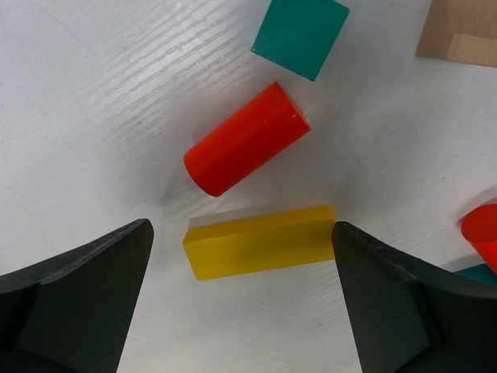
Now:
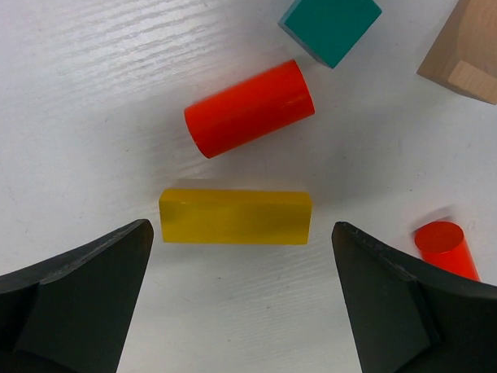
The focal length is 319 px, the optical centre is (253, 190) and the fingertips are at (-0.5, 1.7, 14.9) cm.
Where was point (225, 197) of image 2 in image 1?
[246, 227]
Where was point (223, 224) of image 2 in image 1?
[247, 253]
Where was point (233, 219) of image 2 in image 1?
[257, 248]
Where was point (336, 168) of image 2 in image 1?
[352, 173]
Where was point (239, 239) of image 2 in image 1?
[268, 266]
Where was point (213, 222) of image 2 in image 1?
[238, 254]
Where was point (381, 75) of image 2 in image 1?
[376, 68]
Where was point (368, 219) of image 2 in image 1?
[402, 217]
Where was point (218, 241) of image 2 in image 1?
[247, 271]
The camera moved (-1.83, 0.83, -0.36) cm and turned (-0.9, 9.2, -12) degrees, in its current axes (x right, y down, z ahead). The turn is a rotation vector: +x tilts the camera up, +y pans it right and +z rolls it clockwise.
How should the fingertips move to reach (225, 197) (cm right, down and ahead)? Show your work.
Match in image 1: (246, 227)
Lens distortion: small
Without the rotation = (246, 227) rotated by (0.9, -9.2, 12) degrees = (187, 215)
Parallax in x = 187 - 225 = -38 px
Pixels from centre = 187 - 253 = -66 px
Depth = (focal length * move right - pixels from centre * move ahead) / parallax = (319 * (-1.83) - (-66) * (-0.36)) / (-38) = (-583.77 - 23.76) / (-38) = -607.53 / (-38) = 16.0 cm
Right of the camera = (x - centre x) * depth / focal length = (225 - 253) * 16.0 / 319 = -1.4 cm
Down from the camera = (y - centre y) * depth / focal length = (197 - 190) * 16.0 / 319 = 0.4 cm
Offset = (right, down, depth) - fingertips = (-1.4, 0.4, 16.0) - (-0.5, 1.7, 14.9) = (-0.9, -1.3, 1.1) cm
Is that point where the fingertips would close? no
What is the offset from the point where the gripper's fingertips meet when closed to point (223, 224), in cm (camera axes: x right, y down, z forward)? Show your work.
Match in image 1: (247, 253)
Lens distortion: small
Without the rotation = (247, 253) rotated by (0.9, -9.2, 12) degrees = (183, 241)
Parallax in x = 183 - 223 = -40 px
Pixels from centre = 183 - 253 = -70 px
Depth = (focal length * move right - pixels from centre * move ahead) / parallax = (319 * (-1.83) - (-70) * (-0.36)) / (-40) = (-583.77 - 25.2) / (-40) = -608.97 / (-40) = 15.2 cm
Right of the camera = (x - centre x) * depth / focal length = (223 - 253) * 15.2 / 319 = -1.4 cm
Down from the camera = (y - centre y) * depth / focal length = (224 - 190) * 15.2 / 319 = 1.6 cm
Offset = (right, down, depth) - fingertips = (-1.4, 1.6, 15.2) - (-0.5, 1.7, 14.9) = (-0.9, -0.1, 0.3) cm
Is that point where the fingertips would close? yes
